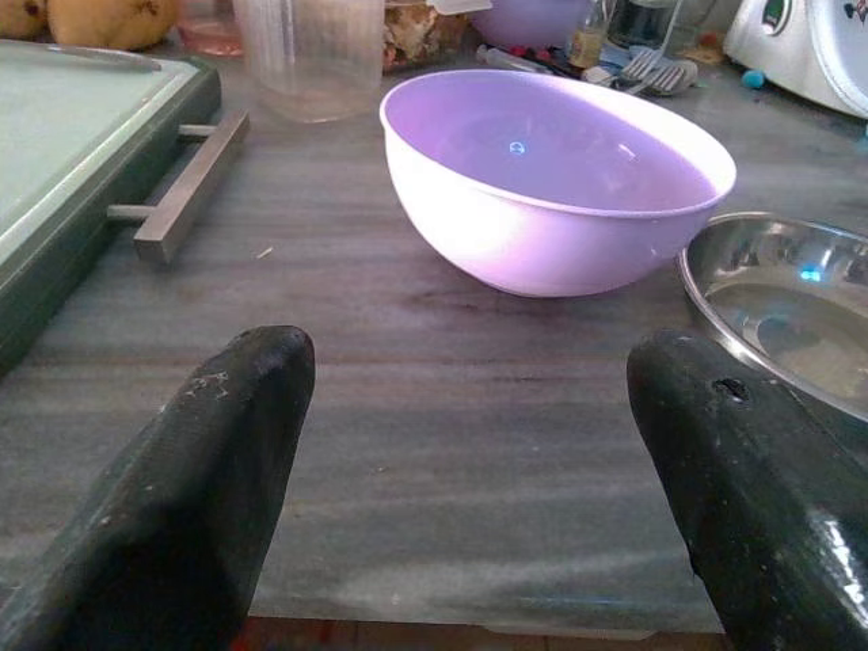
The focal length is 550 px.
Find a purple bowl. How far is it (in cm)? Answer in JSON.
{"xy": [556, 178], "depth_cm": 26.7}
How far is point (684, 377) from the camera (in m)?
0.080
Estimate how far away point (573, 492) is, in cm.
16.5
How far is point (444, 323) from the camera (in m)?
0.215
